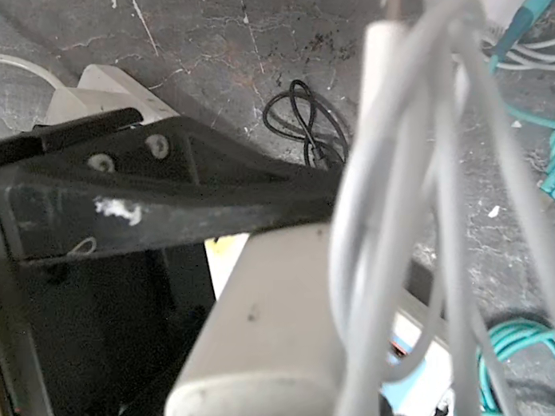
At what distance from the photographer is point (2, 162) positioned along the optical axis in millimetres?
143

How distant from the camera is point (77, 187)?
0.124 m

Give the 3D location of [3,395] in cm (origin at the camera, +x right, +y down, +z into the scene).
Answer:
(-7.4, 4.6, 15.5)

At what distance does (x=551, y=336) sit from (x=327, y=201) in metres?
0.212

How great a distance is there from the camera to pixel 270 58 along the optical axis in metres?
0.339

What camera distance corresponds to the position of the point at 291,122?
1.108 feet

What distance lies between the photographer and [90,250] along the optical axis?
129mm

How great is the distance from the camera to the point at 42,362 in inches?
5.69

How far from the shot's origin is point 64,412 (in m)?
0.149

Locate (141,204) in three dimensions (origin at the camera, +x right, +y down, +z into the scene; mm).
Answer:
(-30, -2, 122)

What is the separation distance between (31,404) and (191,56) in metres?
0.264

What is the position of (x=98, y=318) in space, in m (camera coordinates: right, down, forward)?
(-0.051, 0.028, 0.159)

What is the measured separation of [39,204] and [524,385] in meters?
0.266

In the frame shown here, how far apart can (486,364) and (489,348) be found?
1.2cm

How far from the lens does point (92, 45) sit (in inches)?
16.08

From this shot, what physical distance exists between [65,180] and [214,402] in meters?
0.070

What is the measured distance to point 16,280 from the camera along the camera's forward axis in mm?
138
